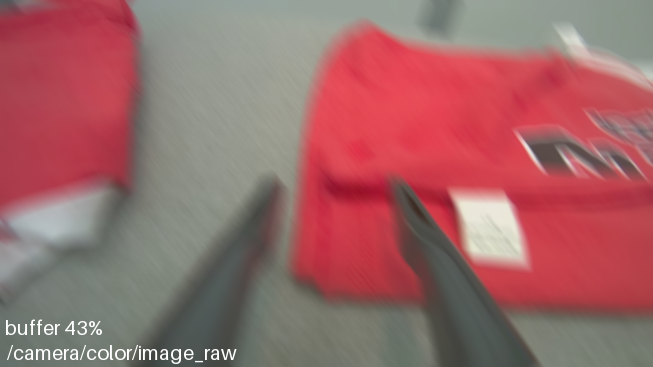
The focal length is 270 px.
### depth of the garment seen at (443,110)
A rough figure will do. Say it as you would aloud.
eighteen centimetres

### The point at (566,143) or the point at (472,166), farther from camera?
the point at (566,143)

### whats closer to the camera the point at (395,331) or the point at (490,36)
the point at (395,331)

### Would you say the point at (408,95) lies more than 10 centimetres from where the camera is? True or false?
true

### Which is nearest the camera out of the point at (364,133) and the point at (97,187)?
the point at (97,187)

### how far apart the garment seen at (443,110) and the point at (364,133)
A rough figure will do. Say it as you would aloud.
six centimetres

